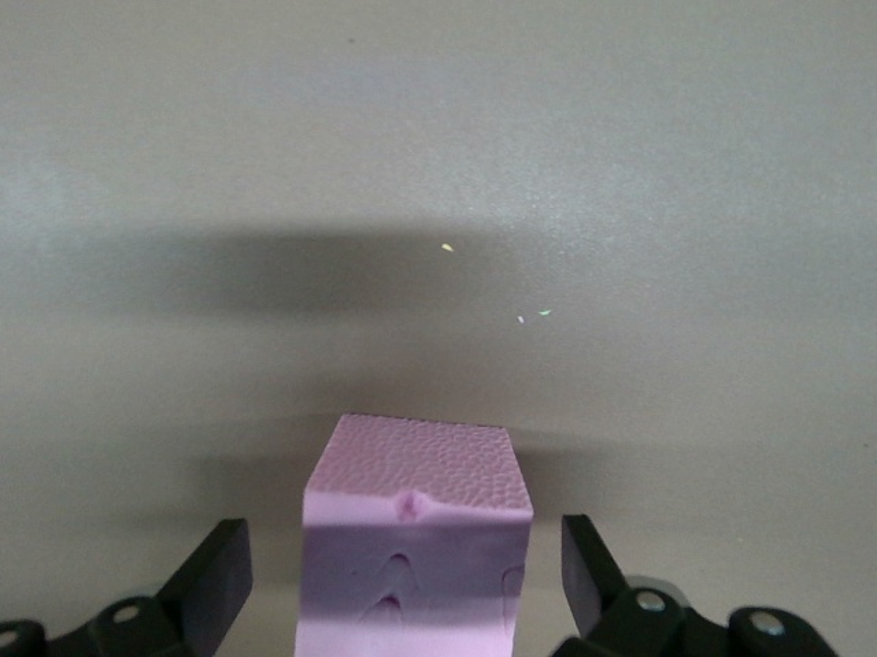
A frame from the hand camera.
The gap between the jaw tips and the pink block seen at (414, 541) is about 23 mm.
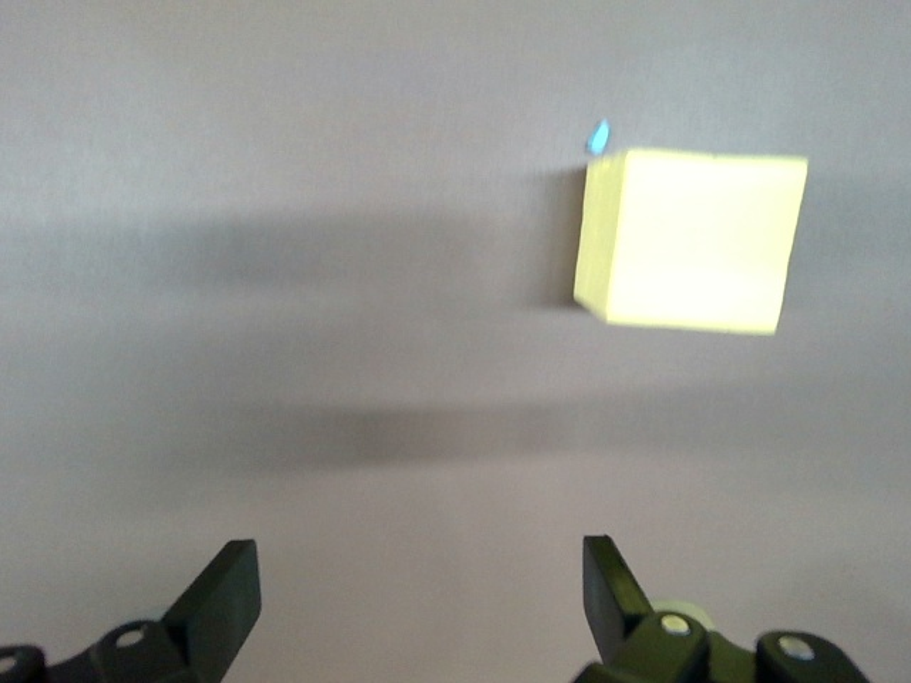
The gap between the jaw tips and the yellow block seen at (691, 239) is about 137 mm.
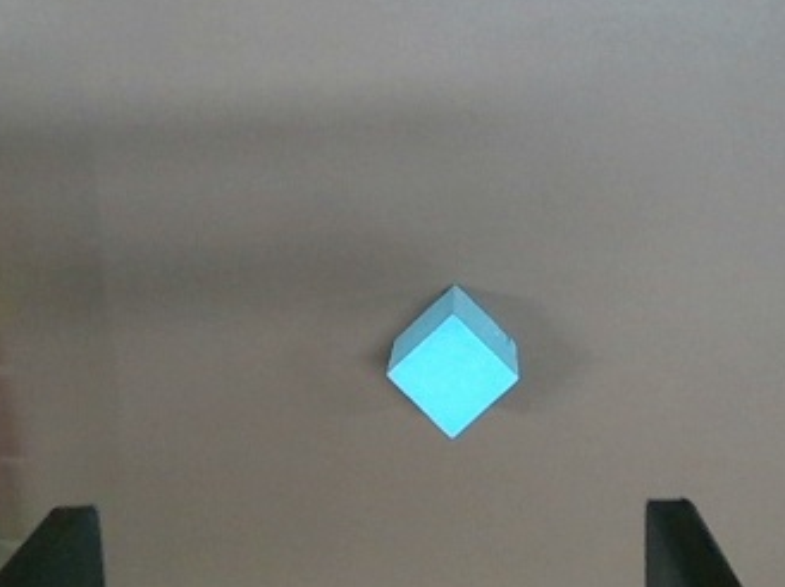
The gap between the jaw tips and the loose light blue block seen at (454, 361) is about 405 mm.
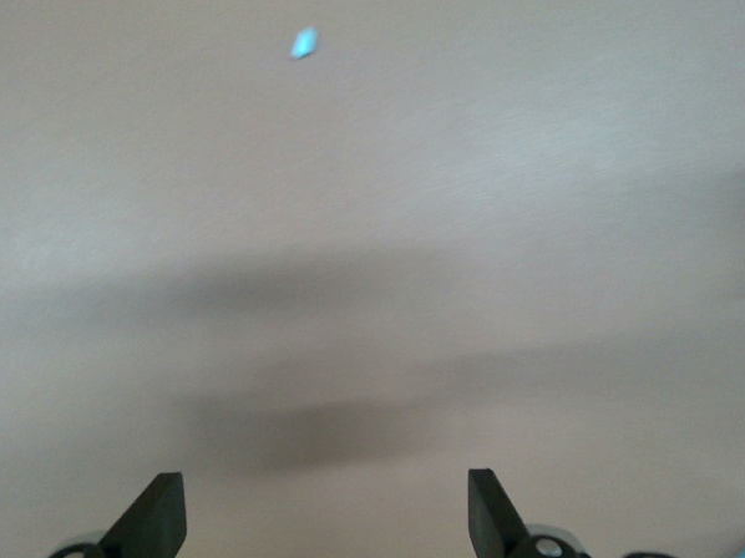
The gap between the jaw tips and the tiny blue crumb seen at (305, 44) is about 199 mm.
